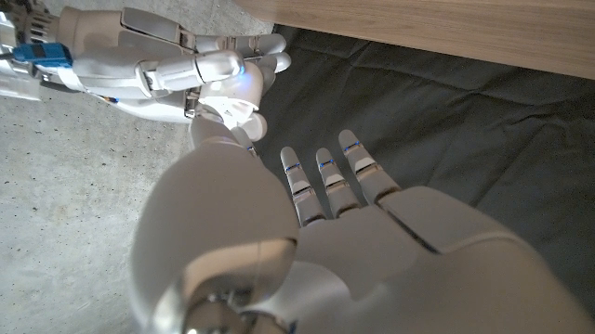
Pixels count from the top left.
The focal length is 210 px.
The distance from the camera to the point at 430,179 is 464 millimeters.
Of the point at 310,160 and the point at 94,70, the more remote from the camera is the point at 310,160.
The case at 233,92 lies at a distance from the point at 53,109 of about 712 millimeters.
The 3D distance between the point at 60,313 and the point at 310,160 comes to 1068 millimeters.
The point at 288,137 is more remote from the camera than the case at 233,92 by 573 millimeters.
